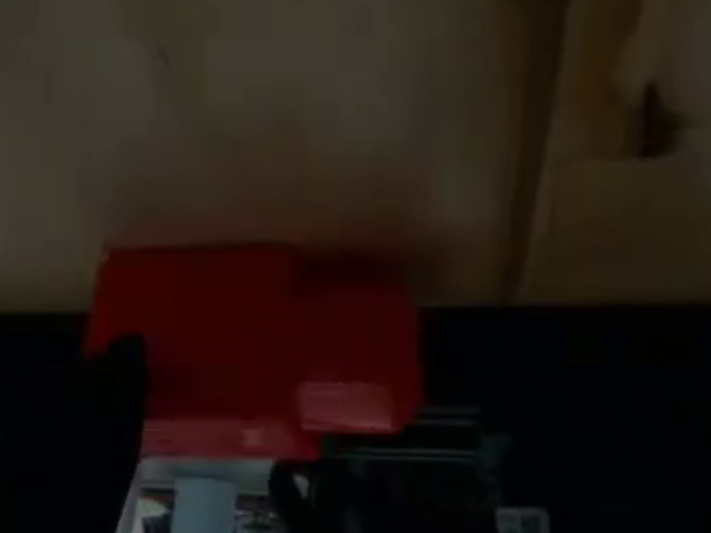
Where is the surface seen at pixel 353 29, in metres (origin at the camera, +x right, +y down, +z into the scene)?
(0.000, -0.025, 0.070)

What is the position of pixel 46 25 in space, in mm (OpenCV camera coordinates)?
(-34, -27, 70)

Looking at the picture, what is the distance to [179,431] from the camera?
0.109 m

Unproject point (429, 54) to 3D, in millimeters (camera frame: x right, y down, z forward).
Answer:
(8, -23, 74)

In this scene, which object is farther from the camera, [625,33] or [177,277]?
[177,277]

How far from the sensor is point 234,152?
0.092m

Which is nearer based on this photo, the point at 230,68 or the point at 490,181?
the point at 230,68

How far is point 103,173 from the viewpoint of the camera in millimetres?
97

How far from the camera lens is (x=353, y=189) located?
0.100 m

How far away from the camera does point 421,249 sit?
117 millimetres

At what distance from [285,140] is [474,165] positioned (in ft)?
0.085

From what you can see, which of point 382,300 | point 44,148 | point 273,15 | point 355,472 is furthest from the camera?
point 355,472

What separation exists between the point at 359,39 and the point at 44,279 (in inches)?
3.81

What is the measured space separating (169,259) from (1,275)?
4.5 centimetres

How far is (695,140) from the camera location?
87mm

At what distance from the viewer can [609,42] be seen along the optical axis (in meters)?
0.072

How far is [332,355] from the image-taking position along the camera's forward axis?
0.363 ft

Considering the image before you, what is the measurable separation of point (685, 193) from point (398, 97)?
1.81 inches

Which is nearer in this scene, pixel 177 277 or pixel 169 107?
pixel 169 107

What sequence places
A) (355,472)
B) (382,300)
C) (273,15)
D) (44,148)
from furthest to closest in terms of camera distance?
(355,472), (382,300), (44,148), (273,15)

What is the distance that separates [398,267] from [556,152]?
4.2cm

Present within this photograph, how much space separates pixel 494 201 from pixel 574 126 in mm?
20

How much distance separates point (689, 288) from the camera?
128 mm
